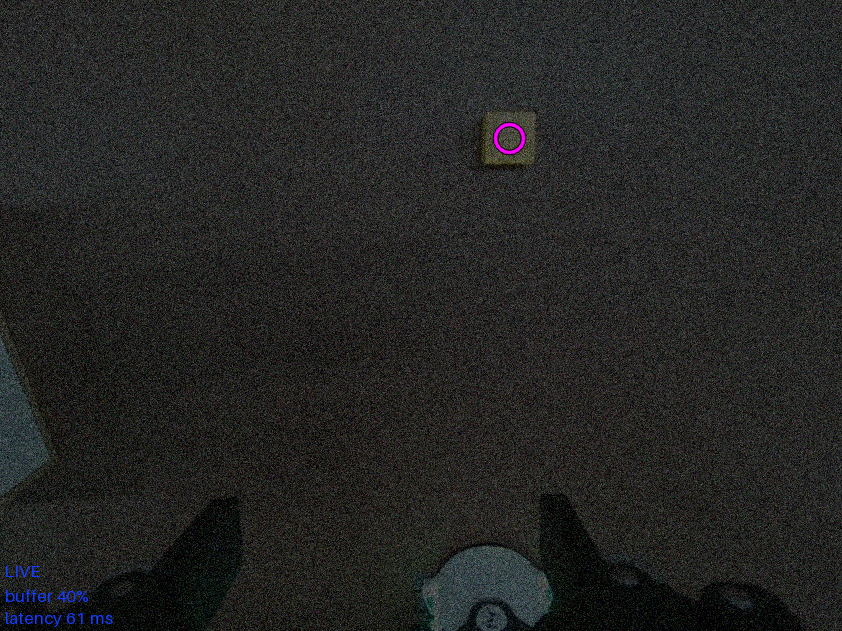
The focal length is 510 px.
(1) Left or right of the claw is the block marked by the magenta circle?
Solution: right
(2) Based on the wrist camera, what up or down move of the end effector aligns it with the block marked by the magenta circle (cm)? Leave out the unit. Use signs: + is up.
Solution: 19.9
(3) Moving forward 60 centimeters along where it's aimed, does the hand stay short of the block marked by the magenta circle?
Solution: no
